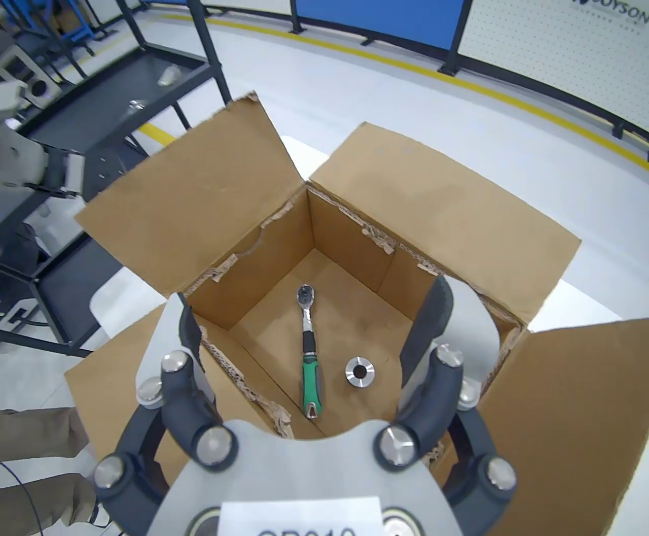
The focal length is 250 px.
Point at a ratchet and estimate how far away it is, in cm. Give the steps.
Pixel: (310, 350)
Endpoints: (306, 284), (312, 419)
Size in pixels = √((312 − 306)² + (419 − 284)²) = 135 px
Actual size ≈ 19.1 cm
Distance from the camera = focal length × actual size / size in pixels = 250 × 19.1 / 135 = 35.4 cm
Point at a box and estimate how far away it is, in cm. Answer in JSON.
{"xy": [349, 250], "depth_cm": 38.1}
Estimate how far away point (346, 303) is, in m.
0.42
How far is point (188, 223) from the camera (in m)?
0.27
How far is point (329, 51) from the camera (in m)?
1.94
